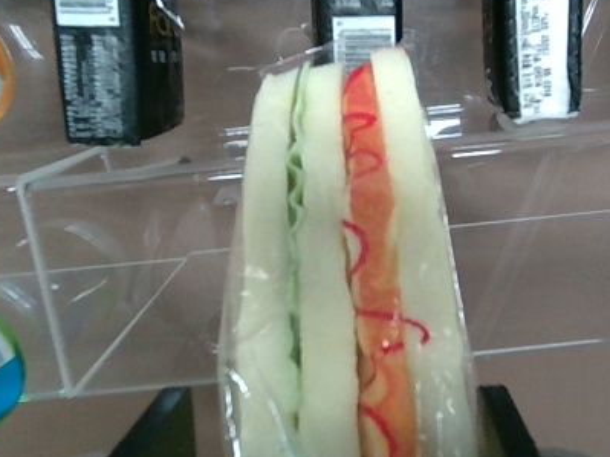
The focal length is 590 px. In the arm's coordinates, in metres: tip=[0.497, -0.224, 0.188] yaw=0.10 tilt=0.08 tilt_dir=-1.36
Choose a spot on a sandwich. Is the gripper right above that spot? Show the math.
Sandwich: pixel (347, 335)
Where the gripper would land: (339, 400)
Gap right in the picture ≈ 0.004 m
Gap up in the picture ≈ 0.027 m
Picture right, in the arm's axes = (cos(yaw), sin(yaw)) = (cos(0.10), sin(0.10)) = (0.995, 0.100)
Picture up, in the arm's axes = (-sin(yaw), cos(yaw)) = (-0.100, 0.995)
Move = gap right * picture right + gap up * picture up = 0.004 * (0.995, 0.100) + 0.027 * (-0.100, 0.995) = (0.001, 0.027) m
New position = tip + move = (0.497, -0.224) + (0.001, 0.027) = (0.498, -0.197) m
Distance to move = sqrt(0.001^2 + 0.027^2) = 0.027 m
Lined up (within 0.02 m)? 0.027 >= 0.02, so no
